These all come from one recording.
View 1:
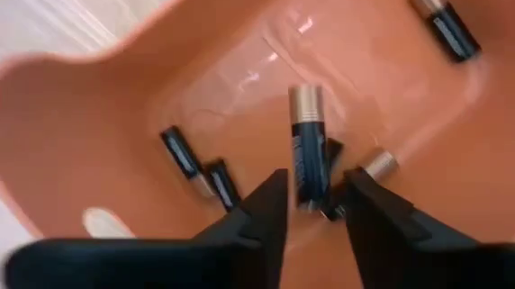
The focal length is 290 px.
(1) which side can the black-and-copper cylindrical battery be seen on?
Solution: right
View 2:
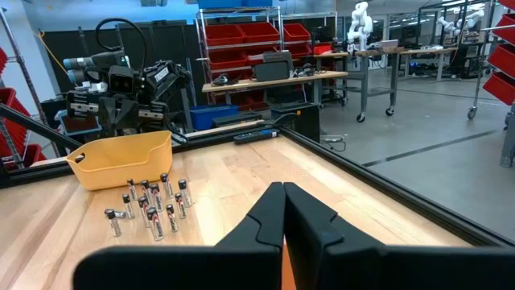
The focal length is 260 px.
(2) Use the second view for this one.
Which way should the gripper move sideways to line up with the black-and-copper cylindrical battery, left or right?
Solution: left
